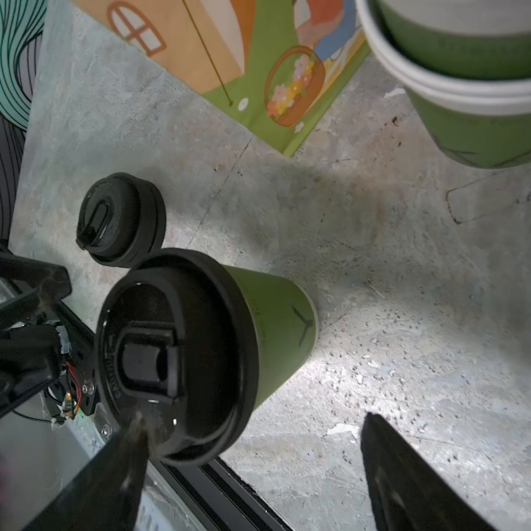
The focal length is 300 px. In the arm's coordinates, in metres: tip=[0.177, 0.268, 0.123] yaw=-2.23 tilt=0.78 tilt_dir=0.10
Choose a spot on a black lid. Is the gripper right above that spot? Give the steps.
Black lid: pixel (122, 211)
Going straight down, the gripper lands at: (357, 358)
Gap right in the image ≈ -0.199 m
Gap up in the image ≈ 0.109 m
Image right, in the arm's axes = (cos(yaw), sin(yaw)) = (cos(-2.23), sin(-2.23)) = (-0.612, -0.790)
Image up, in the arm's axes = (-sin(yaw), cos(yaw)) = (0.790, -0.612)
Move = gap right * image right + gap up * image up = -0.199 * (-0.612, -0.790) + 0.109 * (0.790, -0.612) = (0.208, 0.091) m
Goal = tip + move = (0.177, 0.268) + (0.208, 0.091) = (0.385, 0.359) m
Length of the move = sqrt(0.208^2 + 0.091^2) = 0.227 m
Lined up (within 0.02 m)? 0.227 >= 0.02, so no
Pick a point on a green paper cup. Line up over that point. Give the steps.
Green paper cup: pixel (502, 105)
Going straight down, the gripper lands at: (357, 358)
Gap right in the image ≈ 0.067 m
Gap up in the image ≈ 0.087 m
Image right, in the arm's axes = (cos(yaw), sin(yaw)) = (cos(-2.23), sin(-2.23)) = (-0.612, -0.790)
Image up, in the arm's axes = (-sin(yaw), cos(yaw)) = (0.790, -0.612)
Move = gap right * image right + gap up * image up = 0.067 * (-0.612, -0.790) + 0.087 * (0.790, -0.612) = (0.028, -0.106) m
Goal = tip + move = (0.177, 0.268) + (0.028, -0.106) = (0.205, 0.162) m
Length of the move = sqrt(0.028^2 + (-0.106)^2) = 0.110 m
Already lined up (within 0.02 m)? 0.110 >= 0.02, so no
